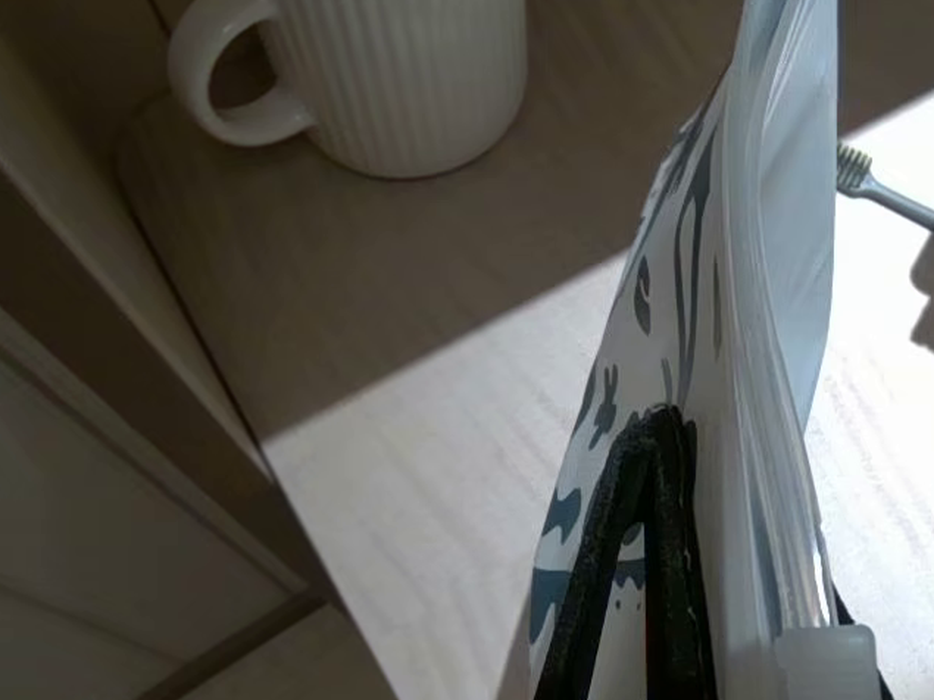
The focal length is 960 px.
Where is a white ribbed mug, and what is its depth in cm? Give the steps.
Pixel: (383, 50)
Edge pixels: (168, 56), (527, 56)
Span in pixels = 527 − 168 = 359 px
Physical span ≈ 11.7 cm
Depth = focal length × physical span / span in pixels = 960 × 11.7 / 359 = 31.3 cm
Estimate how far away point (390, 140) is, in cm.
33.3
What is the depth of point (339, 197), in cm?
35.3
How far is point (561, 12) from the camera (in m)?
0.386
